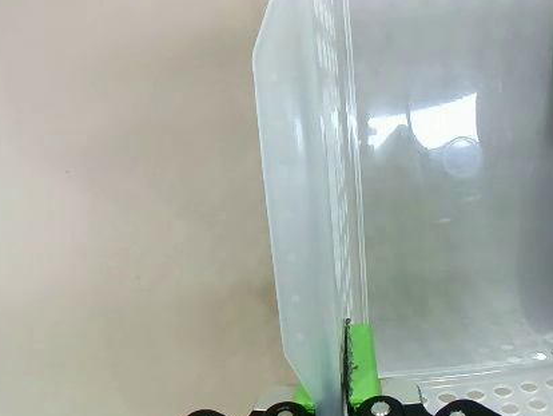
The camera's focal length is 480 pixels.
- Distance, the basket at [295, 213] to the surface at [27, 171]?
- 14.8 cm
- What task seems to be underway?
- Gripping the rim of a plastic container.
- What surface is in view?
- A plain beige surface.
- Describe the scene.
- A gripper with bright green fingers is closed on the edge of a translucent white plastic basket with perforated sides. The basket fills the right side of the view, with light reflecting off its smooth bottom. A plain beige surface takes up the left side.
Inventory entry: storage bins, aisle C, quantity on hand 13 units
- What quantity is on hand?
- The quantity on hand is 13 units.
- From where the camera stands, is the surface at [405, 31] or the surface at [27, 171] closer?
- the surface at [405, 31]
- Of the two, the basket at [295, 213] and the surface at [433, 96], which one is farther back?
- the surface at [433, 96]
